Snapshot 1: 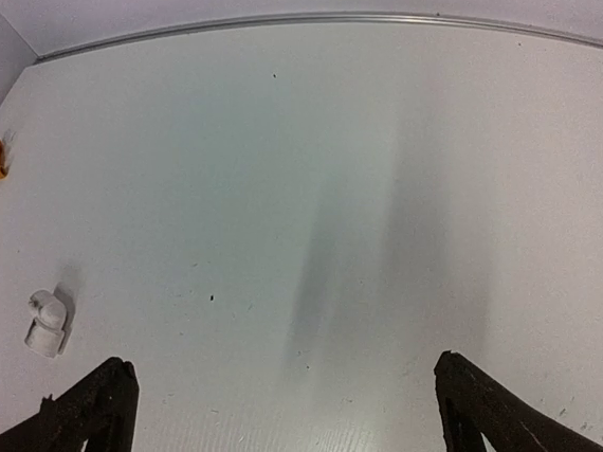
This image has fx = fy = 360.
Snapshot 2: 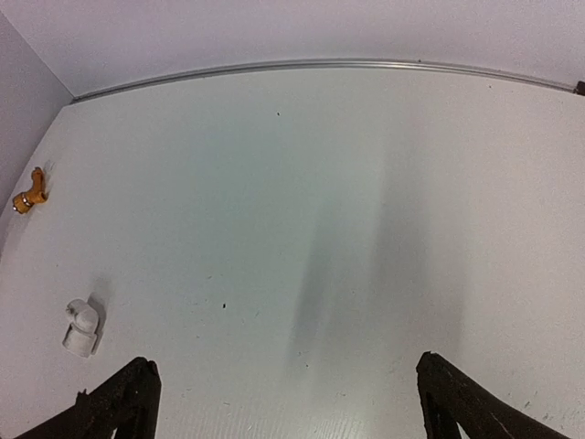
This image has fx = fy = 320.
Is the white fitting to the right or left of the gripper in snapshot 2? left
